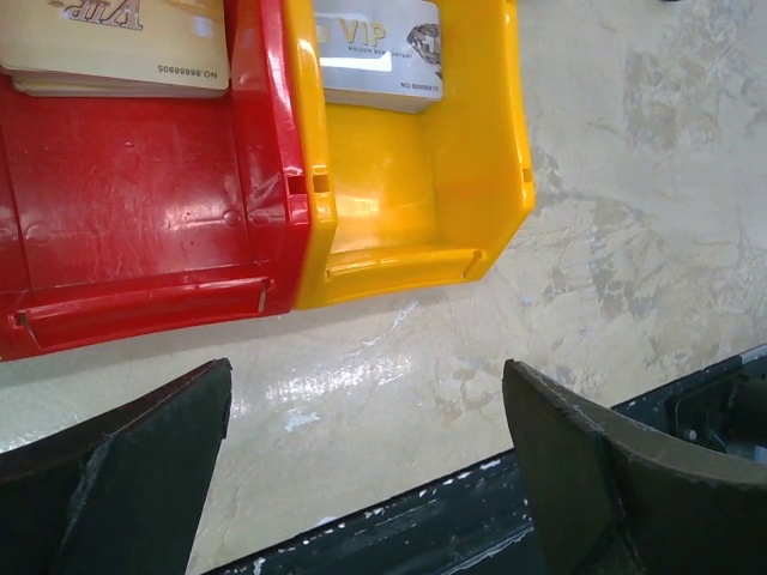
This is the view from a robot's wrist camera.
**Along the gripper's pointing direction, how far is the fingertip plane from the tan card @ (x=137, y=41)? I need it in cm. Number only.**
13.3

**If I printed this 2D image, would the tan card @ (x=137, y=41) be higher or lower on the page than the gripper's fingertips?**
higher

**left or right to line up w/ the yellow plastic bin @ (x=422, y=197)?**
right

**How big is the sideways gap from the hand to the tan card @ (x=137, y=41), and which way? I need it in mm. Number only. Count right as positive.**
-101

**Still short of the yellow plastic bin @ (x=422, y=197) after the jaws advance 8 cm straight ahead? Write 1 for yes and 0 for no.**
1

